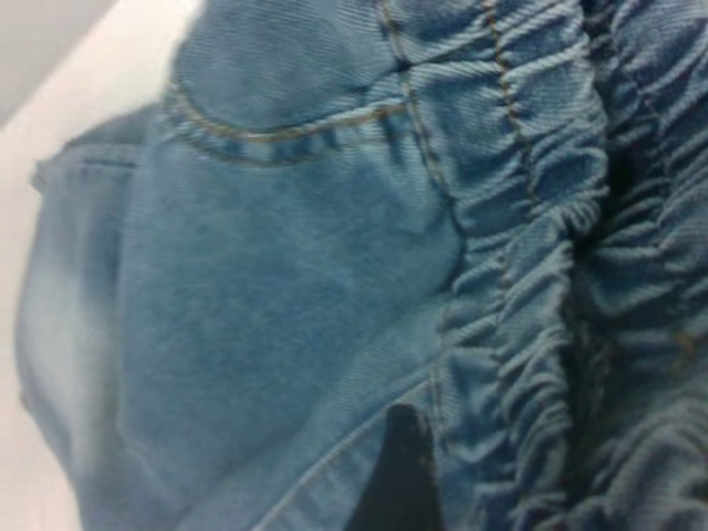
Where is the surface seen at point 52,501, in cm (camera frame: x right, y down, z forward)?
(-23.5, 18.3, 53.9)

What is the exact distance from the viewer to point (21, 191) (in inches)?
22.49

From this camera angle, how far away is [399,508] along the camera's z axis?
0.091 meters

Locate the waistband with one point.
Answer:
[530, 277]

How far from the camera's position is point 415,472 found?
0.100 meters

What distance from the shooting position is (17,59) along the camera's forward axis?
0.527 m

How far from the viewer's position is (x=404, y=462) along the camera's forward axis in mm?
103

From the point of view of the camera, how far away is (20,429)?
601 millimetres

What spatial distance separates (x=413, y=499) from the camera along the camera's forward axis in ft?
0.304

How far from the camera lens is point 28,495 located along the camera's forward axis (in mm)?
594
